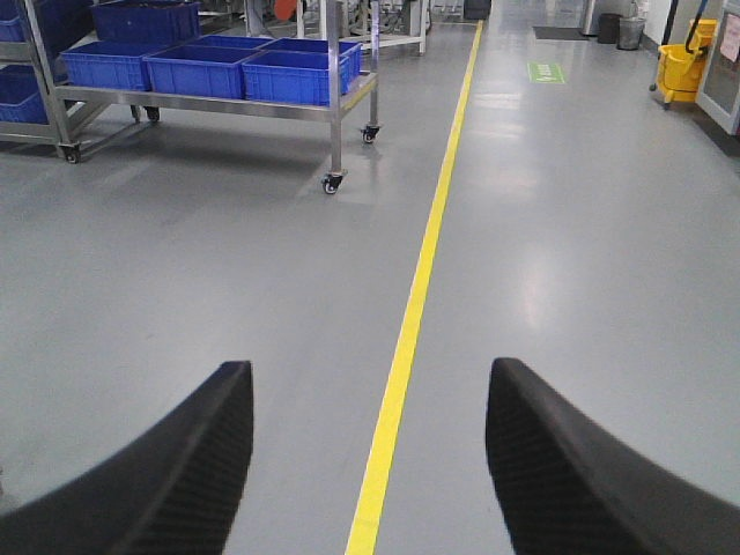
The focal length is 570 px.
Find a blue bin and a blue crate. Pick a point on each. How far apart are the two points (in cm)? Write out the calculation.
Blue bin: at (96, 64), depth ~ 272.8 cm
Blue crate: at (183, 69), depth ~ 263.6 cm
Gap across the image ~ 44.2 cm
Depth gap = 272.8 - 263.6 = 9.2 cm
Total distance = sqrt(gap across the image**2 + depth gap**2) = sqrt(44.2**2 + 9.2**2) = 45.1 cm
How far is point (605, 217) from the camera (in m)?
2.491
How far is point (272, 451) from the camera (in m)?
1.381
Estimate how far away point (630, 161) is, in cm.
306.7
